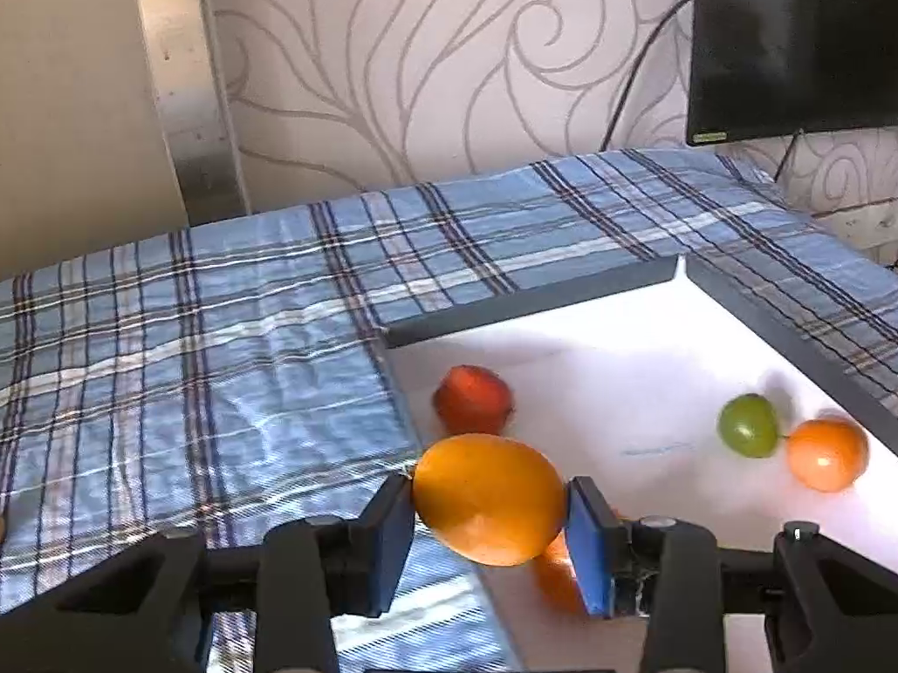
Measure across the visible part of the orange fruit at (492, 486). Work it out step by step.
True span ~ 2.8 cm
Edges: (469, 560), (507, 439)
Span in the image = sqrt((507 - 469)**2 + (560 - 439)**2) = 127 px
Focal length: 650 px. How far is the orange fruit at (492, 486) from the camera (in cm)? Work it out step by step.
Distance from the camera = focal length * true span / span in the image = 650 * 2.8 / 127 = 14.3 cm
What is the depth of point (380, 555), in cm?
10.5
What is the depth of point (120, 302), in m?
0.395
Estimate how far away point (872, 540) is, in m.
0.221
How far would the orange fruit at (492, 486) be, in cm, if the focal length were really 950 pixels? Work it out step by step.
Distance from the camera = focal length * true span / span in the image = 950 * 2.8 / 127 = 20.9 cm
